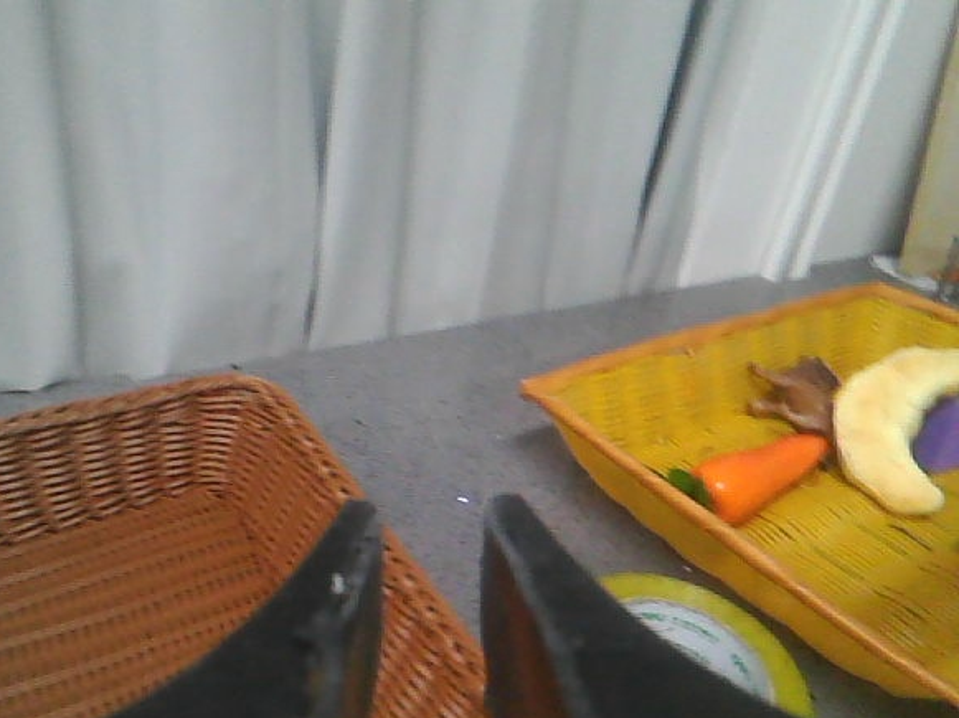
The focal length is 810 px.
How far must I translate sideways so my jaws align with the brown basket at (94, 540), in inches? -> left 6.7 inches
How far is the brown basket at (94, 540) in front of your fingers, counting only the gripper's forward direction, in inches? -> about 10.7 inches
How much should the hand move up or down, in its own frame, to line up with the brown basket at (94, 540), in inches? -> down 6.4 inches
